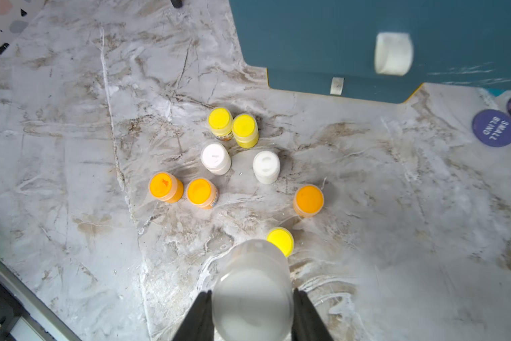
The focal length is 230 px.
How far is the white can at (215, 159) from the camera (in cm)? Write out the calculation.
Real size ≈ 3.2 cm
Opposite edges: (205, 166), (227, 152)
Apparent size = √((227 - 205)² + (166 - 152)²) = 26 px
Depth = focal length × real size / apparent size = 230 × 3.2 / 26 = 28.3 cm
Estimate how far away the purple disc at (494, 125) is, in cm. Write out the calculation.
Real size ≈ 4.7 cm
Opposite edges: (489, 145), (498, 110)
Apparent size = √((498 - 489)² + (145 - 110)²) = 36 px
Depth = focal length × real size / apparent size = 230 × 4.7 / 36 = 30.0 cm
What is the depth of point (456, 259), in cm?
25.5
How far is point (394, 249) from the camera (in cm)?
26.5
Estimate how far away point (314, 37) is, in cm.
13.6
